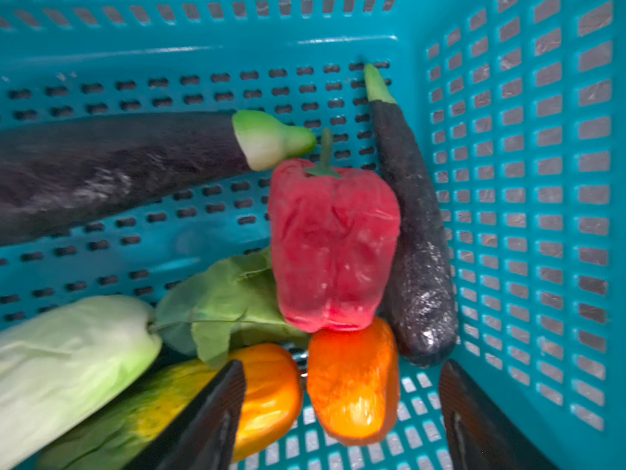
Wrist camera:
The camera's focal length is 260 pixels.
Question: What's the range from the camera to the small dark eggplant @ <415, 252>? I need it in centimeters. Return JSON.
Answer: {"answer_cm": 13.3}

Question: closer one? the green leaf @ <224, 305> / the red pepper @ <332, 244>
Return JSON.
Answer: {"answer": "red pepper"}

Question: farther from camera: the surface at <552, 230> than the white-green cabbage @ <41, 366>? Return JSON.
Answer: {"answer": false}

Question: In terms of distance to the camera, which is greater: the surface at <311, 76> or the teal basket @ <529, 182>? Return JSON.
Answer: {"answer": "surface at <311, 76>"}

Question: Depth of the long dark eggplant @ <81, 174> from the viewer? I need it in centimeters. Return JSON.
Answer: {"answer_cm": 11.2}

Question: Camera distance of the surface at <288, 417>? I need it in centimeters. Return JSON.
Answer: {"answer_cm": 13.1}

